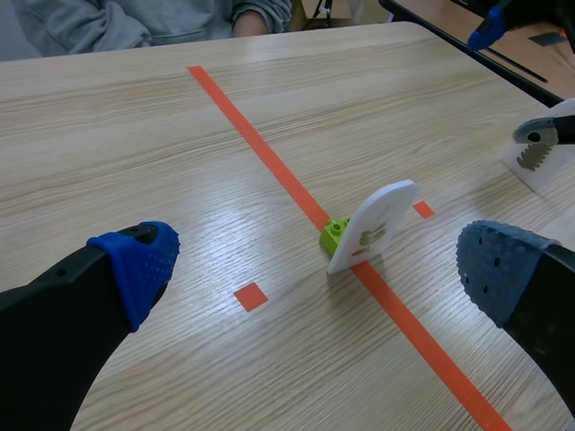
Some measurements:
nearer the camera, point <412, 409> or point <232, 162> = point <412, 409>
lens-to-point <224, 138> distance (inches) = 15
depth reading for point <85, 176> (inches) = 13
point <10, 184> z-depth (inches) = 12
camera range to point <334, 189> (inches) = 15
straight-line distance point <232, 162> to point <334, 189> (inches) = 4
